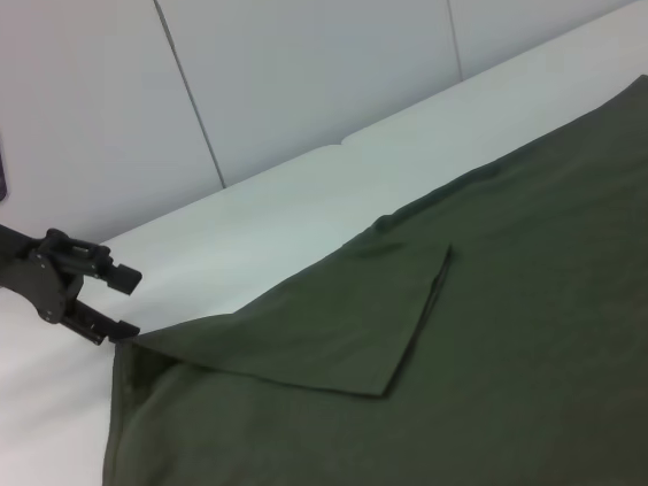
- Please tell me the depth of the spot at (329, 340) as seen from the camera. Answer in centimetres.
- 52 cm
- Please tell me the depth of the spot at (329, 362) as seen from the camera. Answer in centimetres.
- 49 cm
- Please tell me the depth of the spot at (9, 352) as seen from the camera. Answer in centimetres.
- 67 cm
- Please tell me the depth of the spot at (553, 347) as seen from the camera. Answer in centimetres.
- 44 cm
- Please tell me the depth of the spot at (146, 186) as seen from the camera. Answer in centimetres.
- 87 cm
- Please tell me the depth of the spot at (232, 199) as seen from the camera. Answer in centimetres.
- 86 cm
